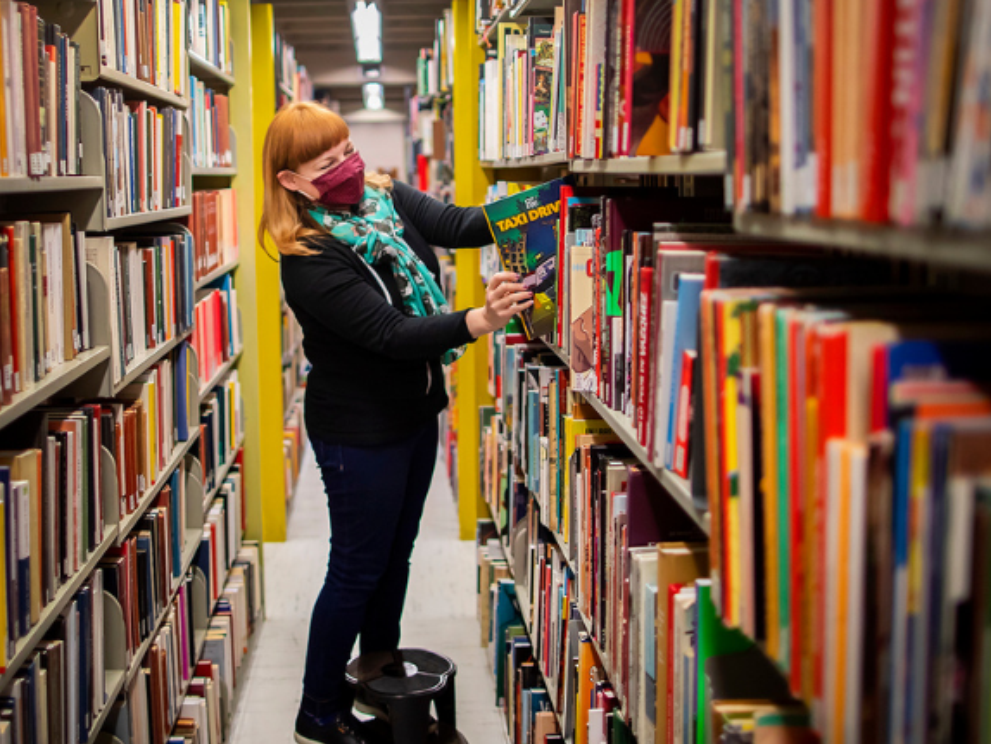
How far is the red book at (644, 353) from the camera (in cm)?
155.1
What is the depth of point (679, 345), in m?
1.294
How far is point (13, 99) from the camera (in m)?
1.675
